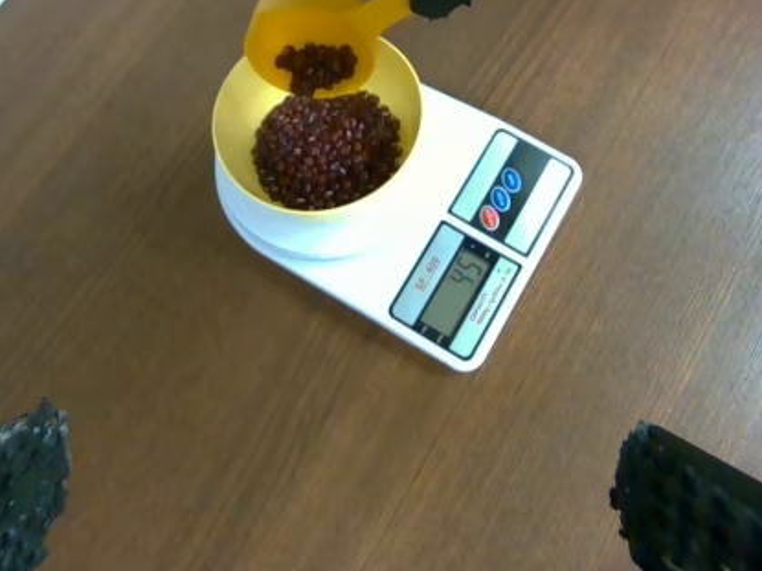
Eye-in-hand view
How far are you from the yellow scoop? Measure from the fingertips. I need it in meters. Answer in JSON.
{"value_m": 0.229}
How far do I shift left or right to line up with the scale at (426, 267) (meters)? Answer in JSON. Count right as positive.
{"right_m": 0.045}
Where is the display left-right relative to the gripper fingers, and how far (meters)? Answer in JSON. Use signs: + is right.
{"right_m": 0.054}
